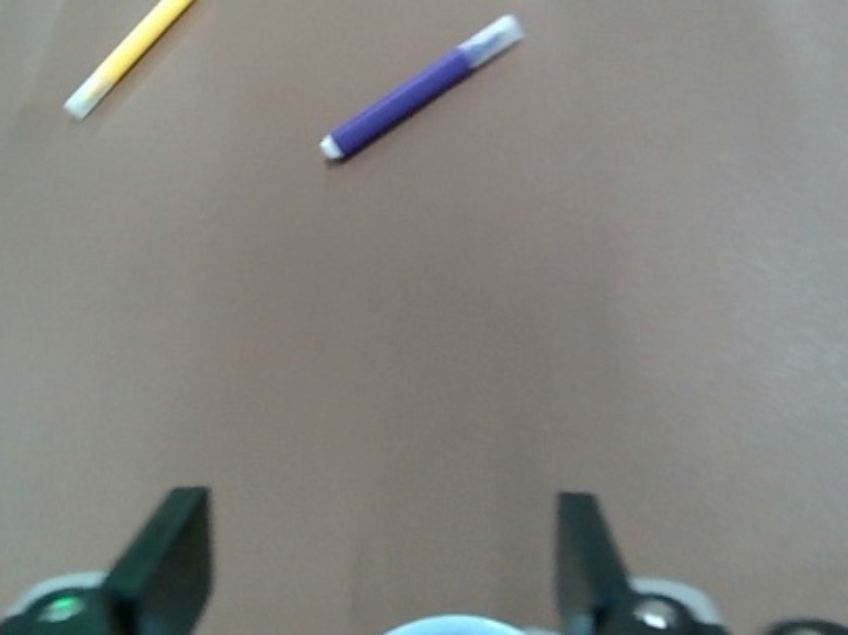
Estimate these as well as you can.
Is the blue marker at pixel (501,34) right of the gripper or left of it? right
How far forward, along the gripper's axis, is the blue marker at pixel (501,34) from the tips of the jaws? 32.1 cm
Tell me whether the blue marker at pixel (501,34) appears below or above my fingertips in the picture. above
